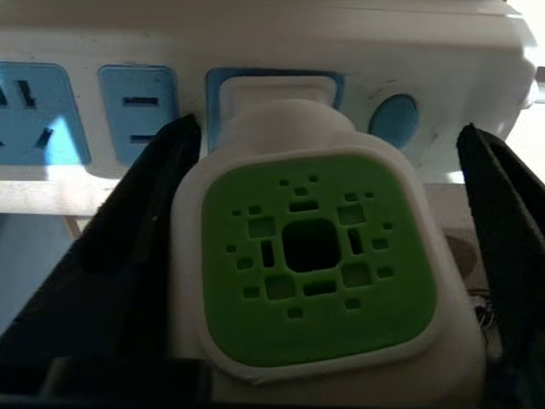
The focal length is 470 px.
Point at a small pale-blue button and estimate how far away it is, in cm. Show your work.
Position in the image: (394, 120)
Opposite edges: (377, 108), (417, 128)
Size in the image = √((417 - 377)² + (128 - 108)²) = 45 px
Real size ≈ 1.3 cm
Distance = focal length · real size / size in the image = 470 · 1.3 / 45 = 13.6 cm
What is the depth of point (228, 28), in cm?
11.7
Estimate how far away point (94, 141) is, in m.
0.136
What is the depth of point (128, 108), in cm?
12.8
